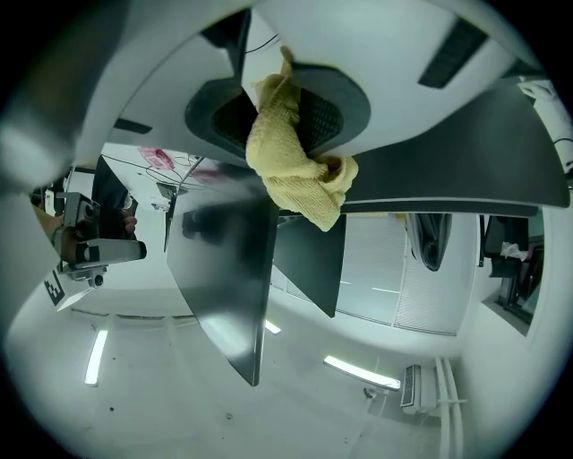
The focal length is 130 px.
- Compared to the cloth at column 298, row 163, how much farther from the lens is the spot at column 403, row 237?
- 1.648m
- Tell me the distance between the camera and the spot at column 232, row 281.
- 0.141m
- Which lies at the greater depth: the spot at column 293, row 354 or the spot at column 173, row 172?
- The spot at column 293, row 354
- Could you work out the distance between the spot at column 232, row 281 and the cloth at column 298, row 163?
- 0.134m
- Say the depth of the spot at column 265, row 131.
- 0.078m
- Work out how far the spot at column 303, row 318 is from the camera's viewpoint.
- 2.758m
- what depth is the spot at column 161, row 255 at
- 2.559m
